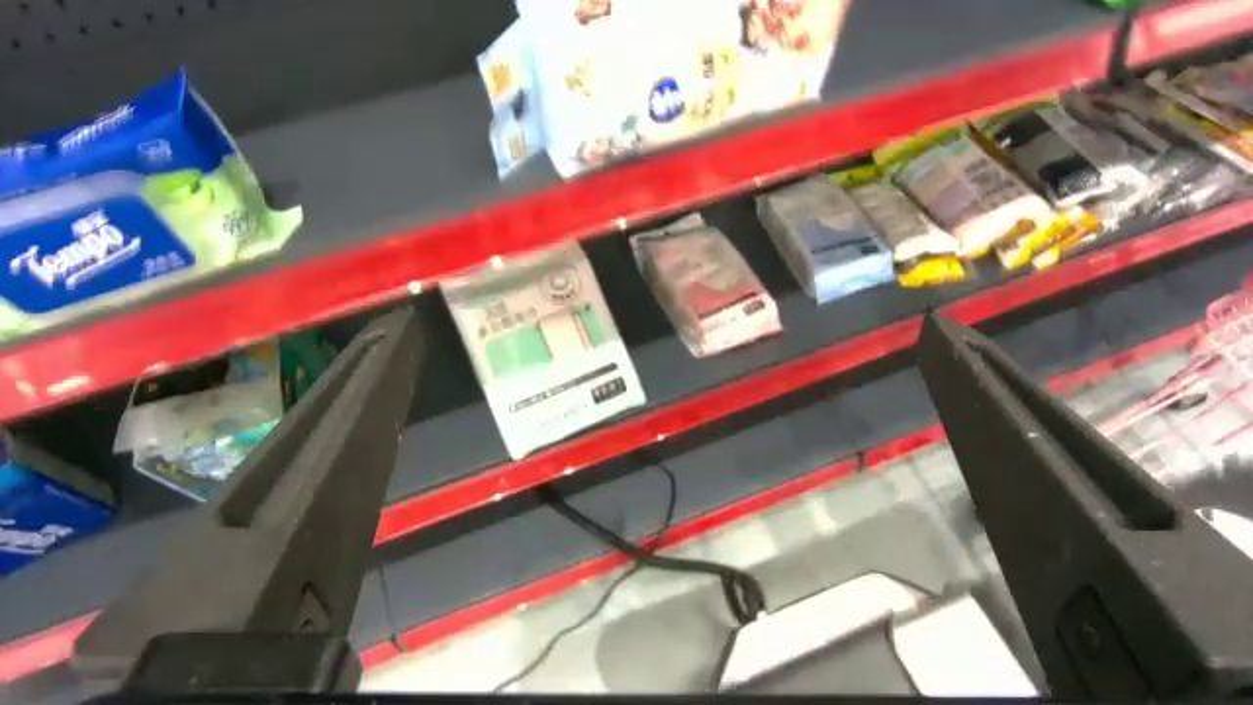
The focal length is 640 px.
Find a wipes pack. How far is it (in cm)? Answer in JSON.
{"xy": [138, 212], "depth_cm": 33.9}
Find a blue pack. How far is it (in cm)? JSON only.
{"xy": [53, 500], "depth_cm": 70.3}
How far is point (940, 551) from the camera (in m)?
1.18
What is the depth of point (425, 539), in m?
1.07
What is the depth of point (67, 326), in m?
0.38
